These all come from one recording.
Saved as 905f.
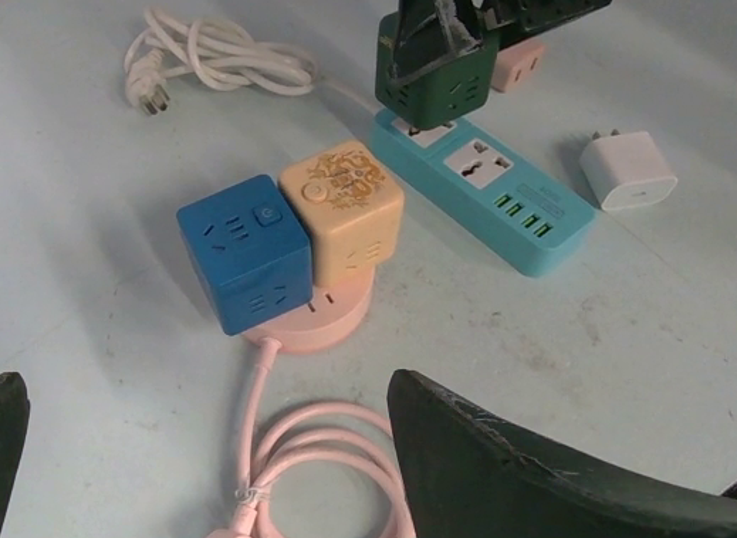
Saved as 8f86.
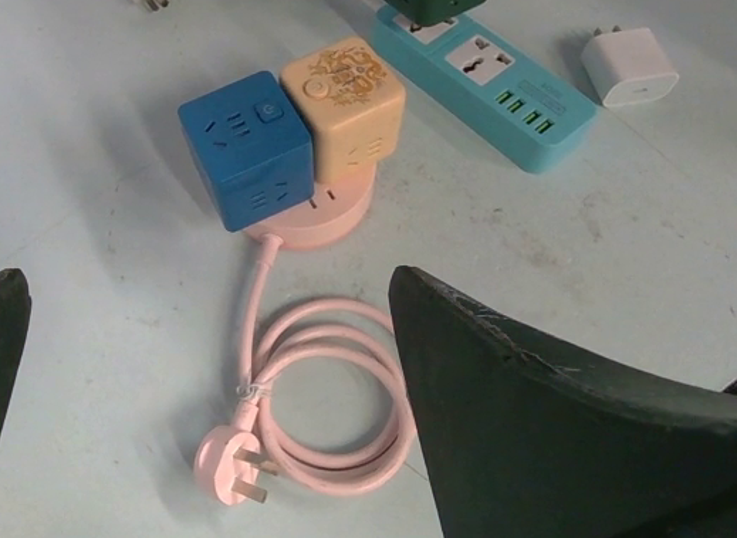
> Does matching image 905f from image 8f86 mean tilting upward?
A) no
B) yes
B
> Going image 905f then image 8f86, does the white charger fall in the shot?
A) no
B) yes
A
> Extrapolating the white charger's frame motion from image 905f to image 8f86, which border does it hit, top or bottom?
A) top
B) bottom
A
